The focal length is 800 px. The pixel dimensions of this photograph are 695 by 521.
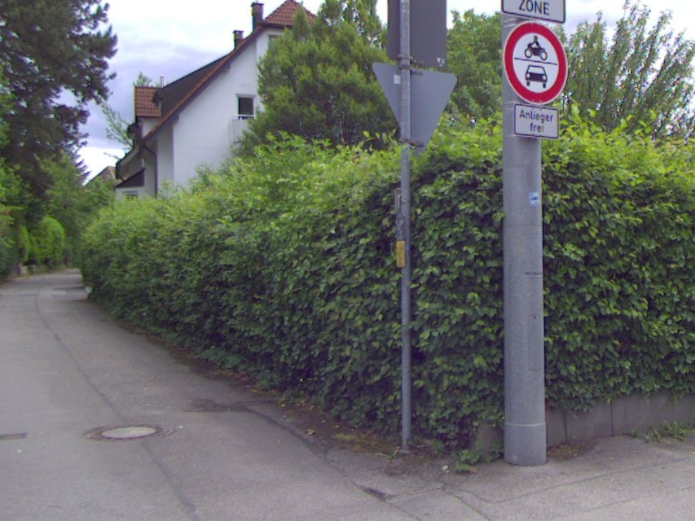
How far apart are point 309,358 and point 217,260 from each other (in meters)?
3.04

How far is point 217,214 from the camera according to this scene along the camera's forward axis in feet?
36.7

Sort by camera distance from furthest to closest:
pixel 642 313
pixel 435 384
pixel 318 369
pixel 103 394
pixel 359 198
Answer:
pixel 103 394, pixel 318 369, pixel 359 198, pixel 642 313, pixel 435 384

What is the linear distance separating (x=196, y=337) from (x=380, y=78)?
24.0 ft

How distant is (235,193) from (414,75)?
499cm

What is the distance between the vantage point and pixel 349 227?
280 inches

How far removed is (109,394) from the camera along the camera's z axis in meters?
9.04

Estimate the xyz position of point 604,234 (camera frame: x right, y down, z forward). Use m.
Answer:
(2.14, -0.21, 6.49)

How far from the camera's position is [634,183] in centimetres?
677

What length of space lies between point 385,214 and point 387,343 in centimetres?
107

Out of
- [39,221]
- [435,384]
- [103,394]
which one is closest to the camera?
[435,384]

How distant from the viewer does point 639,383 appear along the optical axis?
6754 mm

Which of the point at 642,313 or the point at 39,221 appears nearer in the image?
the point at 642,313

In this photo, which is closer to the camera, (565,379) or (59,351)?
(565,379)

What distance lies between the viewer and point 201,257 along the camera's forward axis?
38.2 ft

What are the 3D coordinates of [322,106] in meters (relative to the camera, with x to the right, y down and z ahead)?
(-0.85, -5.24, 28.60)

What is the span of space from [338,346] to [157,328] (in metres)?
9.24

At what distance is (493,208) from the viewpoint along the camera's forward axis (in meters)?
6.05

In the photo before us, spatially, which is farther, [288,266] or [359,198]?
[288,266]

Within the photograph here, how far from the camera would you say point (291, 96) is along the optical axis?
1106 inches

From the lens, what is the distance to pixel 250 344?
10343mm

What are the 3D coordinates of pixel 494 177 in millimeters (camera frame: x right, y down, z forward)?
(1182, -634, 6317)

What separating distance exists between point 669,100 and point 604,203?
1459 cm
